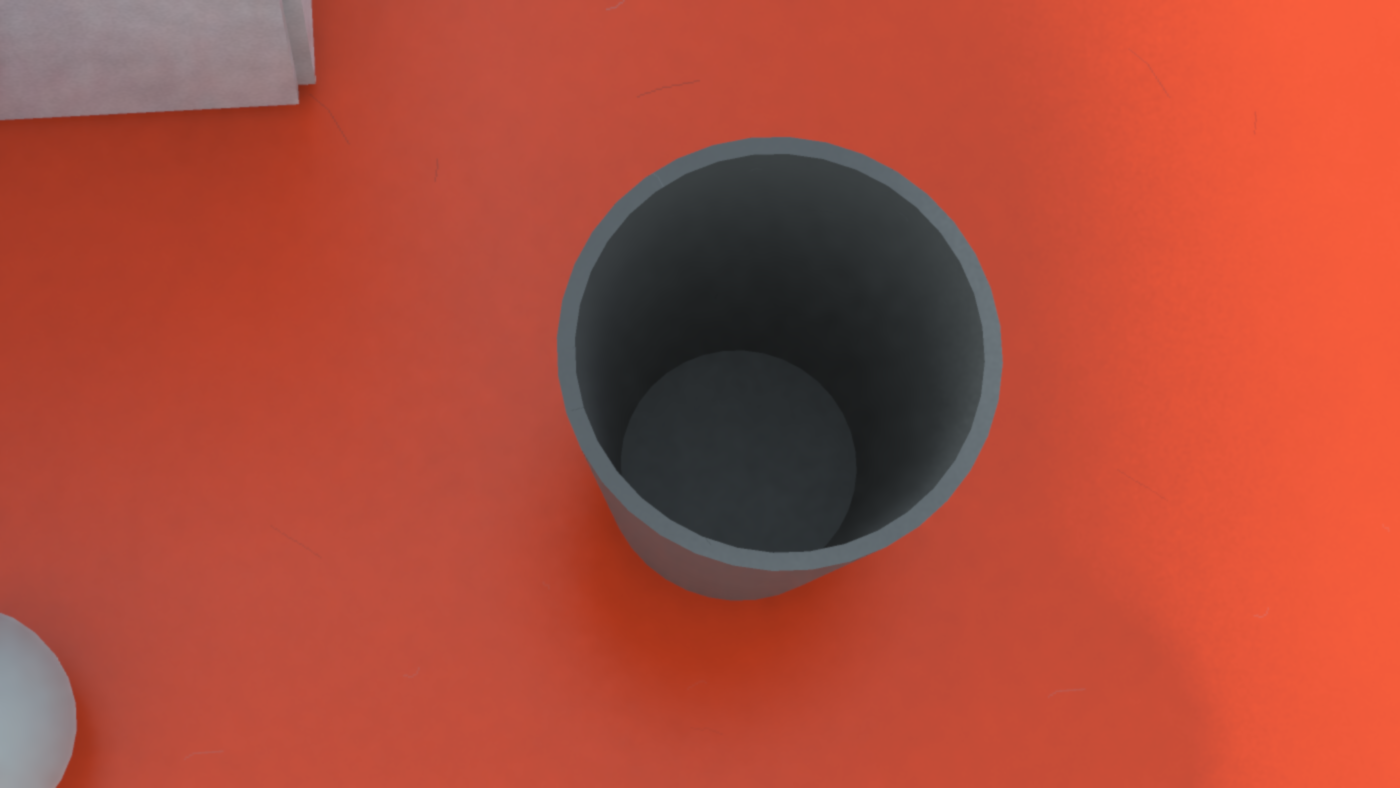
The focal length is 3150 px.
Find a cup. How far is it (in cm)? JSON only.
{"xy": [776, 363], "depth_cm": 61.4}
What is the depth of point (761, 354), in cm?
61.4
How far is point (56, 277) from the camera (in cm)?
61.3
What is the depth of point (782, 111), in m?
0.630
